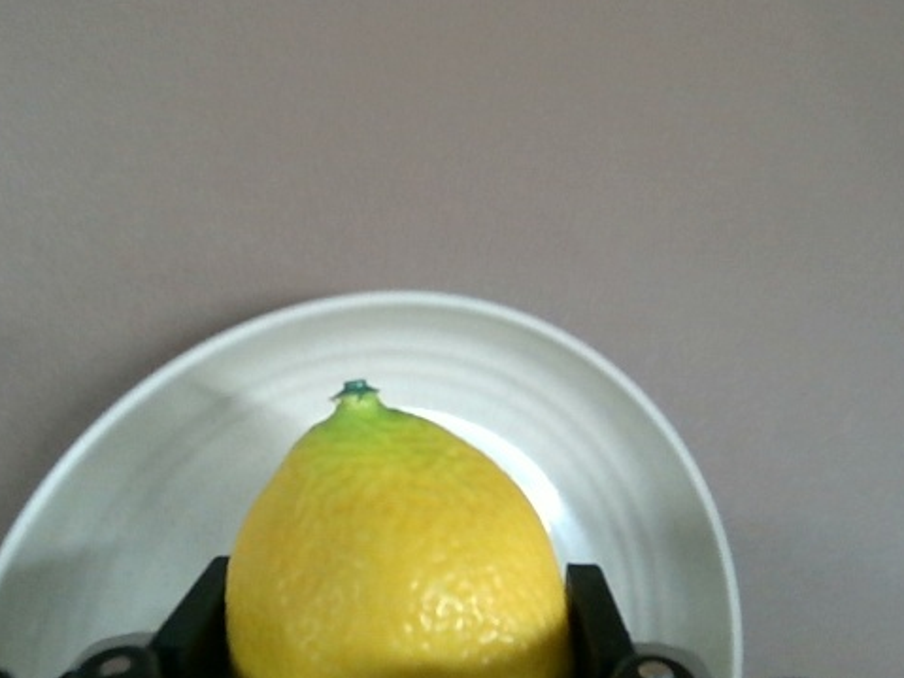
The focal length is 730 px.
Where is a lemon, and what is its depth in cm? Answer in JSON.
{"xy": [399, 629], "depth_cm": 11.1}
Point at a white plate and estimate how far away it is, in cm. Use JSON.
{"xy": [151, 493], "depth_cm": 17.3}
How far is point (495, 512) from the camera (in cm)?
12.7
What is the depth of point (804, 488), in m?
0.261
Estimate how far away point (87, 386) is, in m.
0.180
